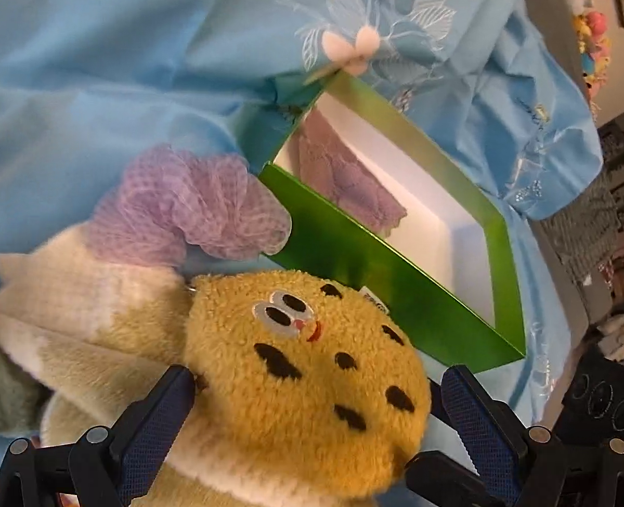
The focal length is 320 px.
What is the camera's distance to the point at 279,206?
15.1 centimetres

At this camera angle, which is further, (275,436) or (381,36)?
(381,36)

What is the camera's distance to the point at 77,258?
0.408 feet

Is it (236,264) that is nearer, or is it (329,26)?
(236,264)

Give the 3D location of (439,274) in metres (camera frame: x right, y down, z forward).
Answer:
(0.142, 0.022, 0.337)

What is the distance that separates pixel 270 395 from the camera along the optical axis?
103 millimetres

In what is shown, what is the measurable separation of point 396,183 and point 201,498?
36.0 cm

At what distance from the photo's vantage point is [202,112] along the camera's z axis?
0.22 metres

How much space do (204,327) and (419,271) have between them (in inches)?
5.17

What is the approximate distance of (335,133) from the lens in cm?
31.3

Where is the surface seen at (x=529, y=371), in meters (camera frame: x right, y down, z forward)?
(0.332, 0.174, 0.383)

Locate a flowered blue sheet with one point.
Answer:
[78,52]

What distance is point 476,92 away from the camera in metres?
0.43

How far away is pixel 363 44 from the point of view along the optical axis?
24.4 centimetres

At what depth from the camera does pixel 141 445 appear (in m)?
0.07

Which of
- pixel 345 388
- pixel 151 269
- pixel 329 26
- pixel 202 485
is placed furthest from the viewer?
pixel 329 26

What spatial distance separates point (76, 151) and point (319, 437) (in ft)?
0.75

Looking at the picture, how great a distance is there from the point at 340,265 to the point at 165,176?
12.6 centimetres
